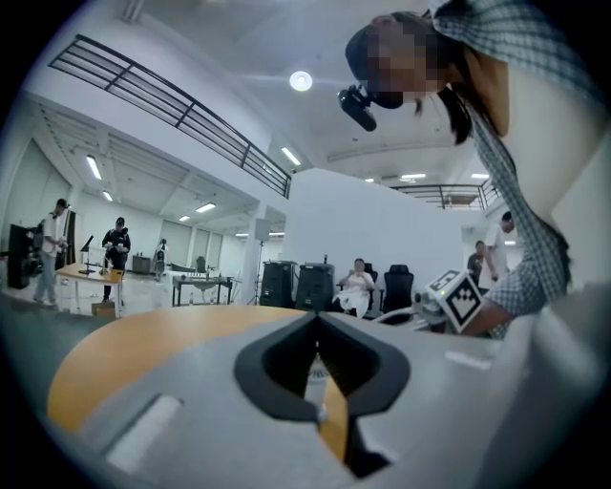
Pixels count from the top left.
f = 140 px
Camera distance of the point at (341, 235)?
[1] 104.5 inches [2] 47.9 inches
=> 1
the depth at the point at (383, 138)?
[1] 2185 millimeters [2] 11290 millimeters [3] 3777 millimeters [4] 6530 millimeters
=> 3
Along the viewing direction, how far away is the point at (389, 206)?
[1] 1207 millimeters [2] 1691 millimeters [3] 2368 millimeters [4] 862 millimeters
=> 3
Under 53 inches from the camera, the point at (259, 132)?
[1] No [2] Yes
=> 1
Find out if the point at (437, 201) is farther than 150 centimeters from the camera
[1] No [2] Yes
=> 2
